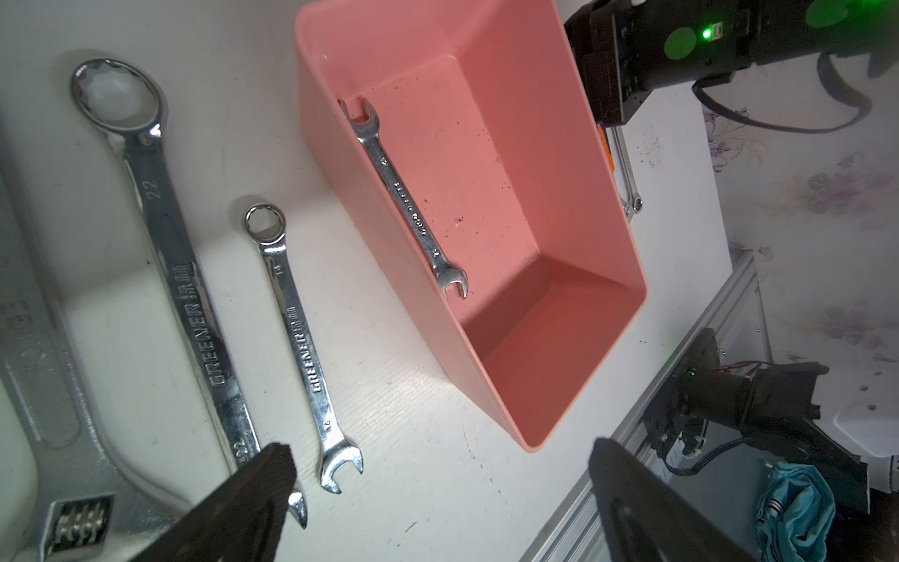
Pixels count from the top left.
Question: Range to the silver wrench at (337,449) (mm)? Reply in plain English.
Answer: I'd estimate 204 mm.

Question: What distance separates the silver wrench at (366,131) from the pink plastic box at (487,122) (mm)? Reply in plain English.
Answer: Around 105 mm.

